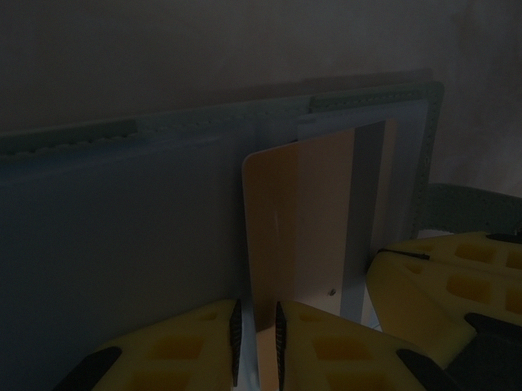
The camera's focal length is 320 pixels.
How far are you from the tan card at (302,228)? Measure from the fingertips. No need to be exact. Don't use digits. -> three centimetres
